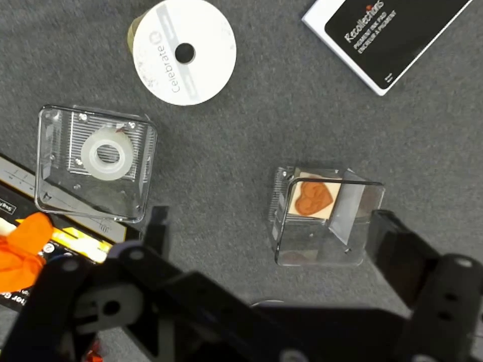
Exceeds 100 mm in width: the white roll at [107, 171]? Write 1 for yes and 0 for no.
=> 0
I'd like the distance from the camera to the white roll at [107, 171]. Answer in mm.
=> about 398 mm
